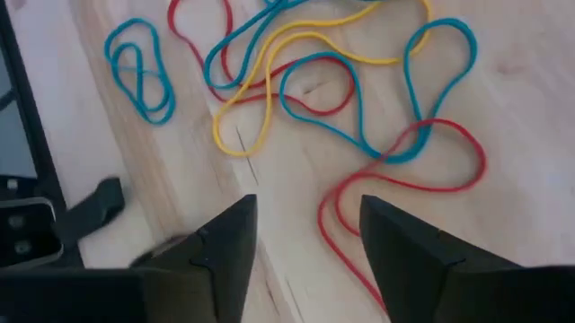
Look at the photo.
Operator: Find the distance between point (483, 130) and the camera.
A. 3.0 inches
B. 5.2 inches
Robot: B
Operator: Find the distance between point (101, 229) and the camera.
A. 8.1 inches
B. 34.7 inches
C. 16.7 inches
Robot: A
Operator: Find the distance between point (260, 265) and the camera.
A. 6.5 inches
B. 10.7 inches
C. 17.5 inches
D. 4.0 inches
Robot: A
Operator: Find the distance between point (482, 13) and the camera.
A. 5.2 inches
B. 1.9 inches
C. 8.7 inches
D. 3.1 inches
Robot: A
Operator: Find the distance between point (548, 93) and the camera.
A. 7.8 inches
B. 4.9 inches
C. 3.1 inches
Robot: B
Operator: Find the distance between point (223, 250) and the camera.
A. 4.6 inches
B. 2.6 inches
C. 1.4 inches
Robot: B
